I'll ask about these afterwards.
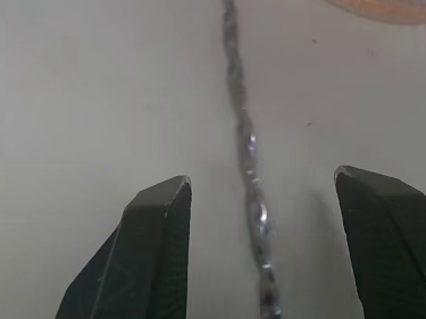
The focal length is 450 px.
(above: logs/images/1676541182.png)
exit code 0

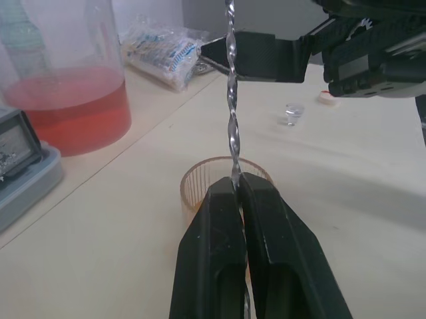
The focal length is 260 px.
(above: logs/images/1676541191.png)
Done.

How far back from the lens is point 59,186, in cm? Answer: 32.3cm
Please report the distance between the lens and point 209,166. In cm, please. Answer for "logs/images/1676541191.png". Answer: 21.0cm
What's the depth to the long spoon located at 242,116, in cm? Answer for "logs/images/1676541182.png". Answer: 12.6cm
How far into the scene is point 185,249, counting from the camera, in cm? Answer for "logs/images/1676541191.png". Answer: 6.3cm
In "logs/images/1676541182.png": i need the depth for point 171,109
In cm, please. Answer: 12.6cm
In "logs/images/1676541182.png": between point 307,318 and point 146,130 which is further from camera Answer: Point 146,130
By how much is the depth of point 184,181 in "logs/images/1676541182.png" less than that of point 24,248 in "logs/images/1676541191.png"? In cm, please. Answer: 16.6cm
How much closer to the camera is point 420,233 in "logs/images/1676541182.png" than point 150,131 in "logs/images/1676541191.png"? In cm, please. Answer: 35.5cm
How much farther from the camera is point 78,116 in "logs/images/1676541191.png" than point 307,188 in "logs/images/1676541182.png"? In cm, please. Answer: 21.7cm
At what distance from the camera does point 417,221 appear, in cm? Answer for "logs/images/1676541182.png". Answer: 6.9cm
